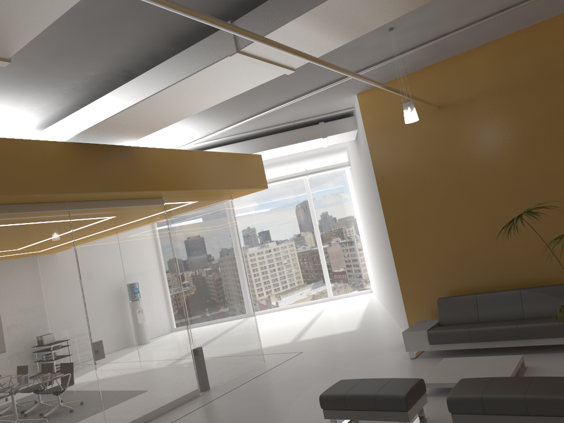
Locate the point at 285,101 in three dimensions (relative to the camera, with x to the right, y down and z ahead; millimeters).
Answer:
(61, -1887, 8344)

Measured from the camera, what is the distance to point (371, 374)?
710 cm

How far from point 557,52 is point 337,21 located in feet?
13.8

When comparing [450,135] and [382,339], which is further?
[382,339]

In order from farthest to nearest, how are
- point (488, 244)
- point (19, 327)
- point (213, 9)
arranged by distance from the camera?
point (488, 244), point (19, 327), point (213, 9)

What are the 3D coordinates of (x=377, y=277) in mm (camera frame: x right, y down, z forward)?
(2565, 1781, 13110)

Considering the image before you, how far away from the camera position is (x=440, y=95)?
7.98 meters

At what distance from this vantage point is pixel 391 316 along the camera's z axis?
11.3 meters

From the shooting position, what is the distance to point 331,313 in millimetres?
13806

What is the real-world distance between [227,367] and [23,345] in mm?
3562

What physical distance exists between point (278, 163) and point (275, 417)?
9.03m

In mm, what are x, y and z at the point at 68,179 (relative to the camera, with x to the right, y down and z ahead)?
(-2757, -408, 6293)

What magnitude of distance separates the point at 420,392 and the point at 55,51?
514 centimetres

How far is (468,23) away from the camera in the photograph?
6.61m

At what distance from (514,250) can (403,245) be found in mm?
1763

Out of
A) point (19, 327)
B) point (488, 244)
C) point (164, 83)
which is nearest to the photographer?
point (164, 83)

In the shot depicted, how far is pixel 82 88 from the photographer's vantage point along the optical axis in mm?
6106

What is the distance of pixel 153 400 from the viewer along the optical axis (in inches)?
284

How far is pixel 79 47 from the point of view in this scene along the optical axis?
5043mm

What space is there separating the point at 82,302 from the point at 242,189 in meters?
3.59

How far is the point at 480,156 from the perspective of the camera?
7.68 m

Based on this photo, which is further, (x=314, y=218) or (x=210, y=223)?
(x=314, y=218)

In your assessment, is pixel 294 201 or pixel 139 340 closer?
pixel 139 340
